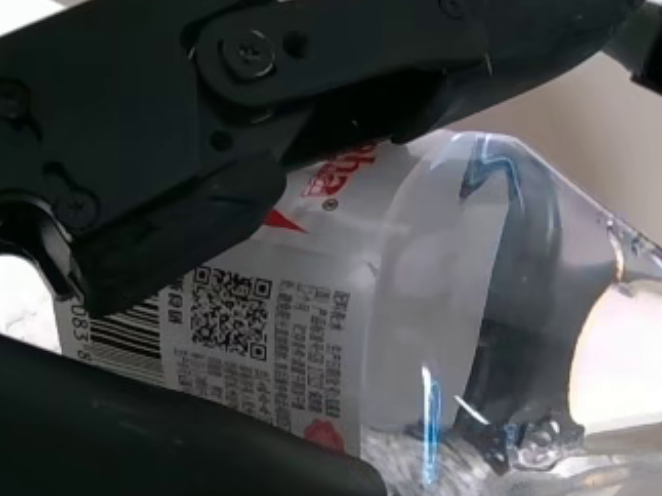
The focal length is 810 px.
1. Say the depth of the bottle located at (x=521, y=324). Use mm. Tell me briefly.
The bottle located at (x=521, y=324) sits about 99 mm away.
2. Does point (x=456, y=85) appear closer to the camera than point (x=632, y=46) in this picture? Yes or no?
yes
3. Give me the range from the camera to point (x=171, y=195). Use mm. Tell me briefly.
Its depth is about 80 mm.
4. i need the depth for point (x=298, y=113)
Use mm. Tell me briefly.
It's about 88 mm away.
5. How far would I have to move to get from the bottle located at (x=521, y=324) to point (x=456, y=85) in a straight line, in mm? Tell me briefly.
About 30 mm apart.
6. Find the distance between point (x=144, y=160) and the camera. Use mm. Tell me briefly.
I'd say 79 mm.
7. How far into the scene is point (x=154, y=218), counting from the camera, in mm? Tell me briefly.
Looks like 80 mm.
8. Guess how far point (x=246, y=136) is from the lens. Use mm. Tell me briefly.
85 mm.
